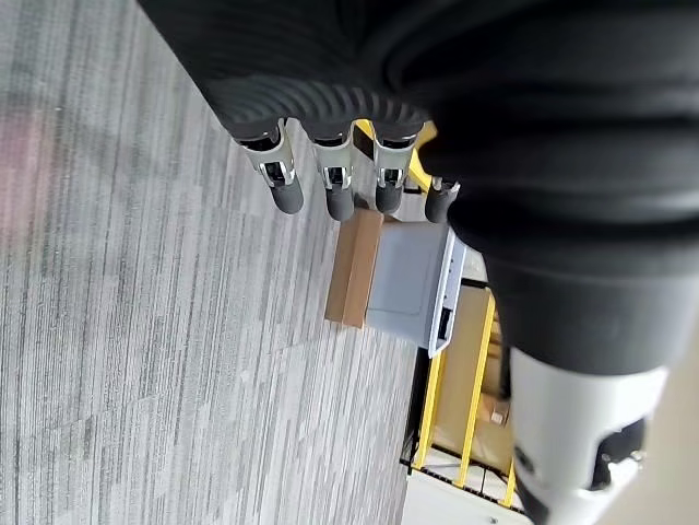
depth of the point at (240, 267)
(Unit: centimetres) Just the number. 77.6
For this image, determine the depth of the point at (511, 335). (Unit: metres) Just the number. 0.067
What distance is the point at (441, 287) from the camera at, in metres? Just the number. 0.982
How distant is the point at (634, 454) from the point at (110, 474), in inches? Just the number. 31.4
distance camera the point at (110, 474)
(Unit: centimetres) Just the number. 61.1
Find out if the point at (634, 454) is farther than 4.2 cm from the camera Yes
